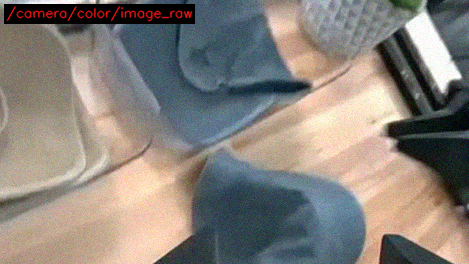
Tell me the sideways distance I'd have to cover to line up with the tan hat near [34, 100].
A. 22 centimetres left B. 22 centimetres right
A. 22 centimetres left

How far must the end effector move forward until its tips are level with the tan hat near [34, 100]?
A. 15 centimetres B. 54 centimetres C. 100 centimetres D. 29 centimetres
D. 29 centimetres

